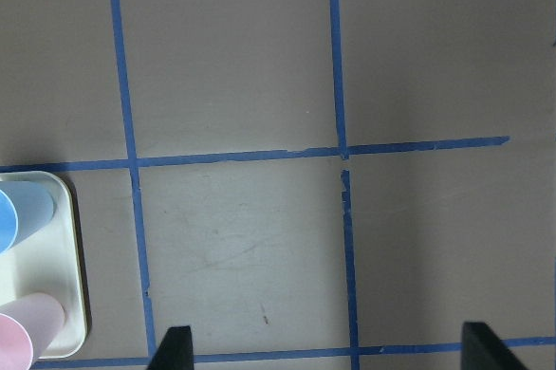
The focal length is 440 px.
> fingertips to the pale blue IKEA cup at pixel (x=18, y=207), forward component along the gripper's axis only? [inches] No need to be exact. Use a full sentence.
The pale blue IKEA cup at pixel (x=18, y=207) lies ahead of the gripper tips, along the gripper axis, by 11 inches.
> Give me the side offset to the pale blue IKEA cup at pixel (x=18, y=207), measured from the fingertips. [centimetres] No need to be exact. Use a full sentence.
The sideways correction needed to align the end effector with the pale blue IKEA cup at pixel (x=18, y=207) is 28 centimetres to the left.
